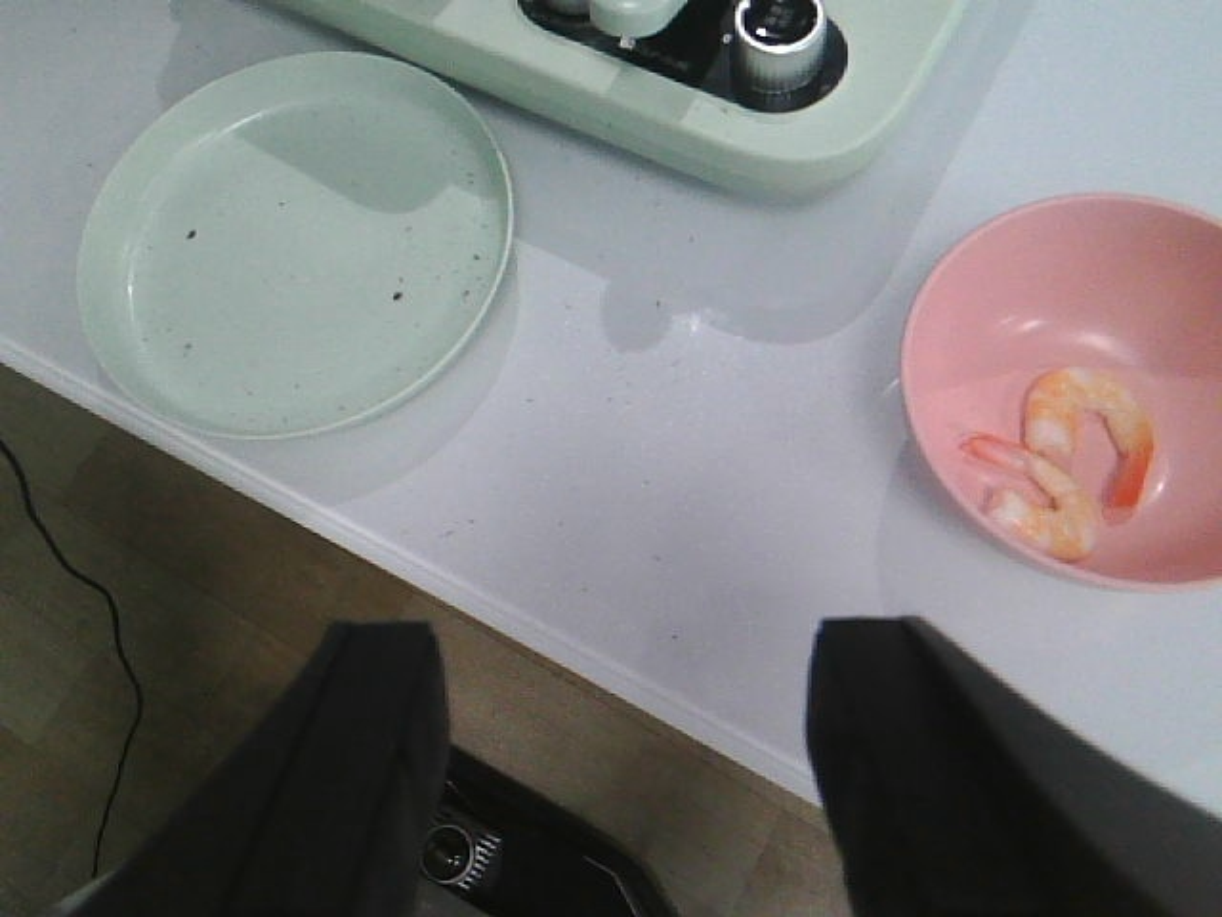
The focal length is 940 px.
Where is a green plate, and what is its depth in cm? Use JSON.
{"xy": [294, 247], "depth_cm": 40.9}
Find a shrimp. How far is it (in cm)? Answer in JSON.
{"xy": [1062, 396], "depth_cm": 34.3}
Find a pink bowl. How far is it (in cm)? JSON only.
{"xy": [1104, 281], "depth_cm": 33.5}
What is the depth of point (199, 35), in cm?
46.6
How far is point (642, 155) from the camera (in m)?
0.379
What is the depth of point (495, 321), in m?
0.389
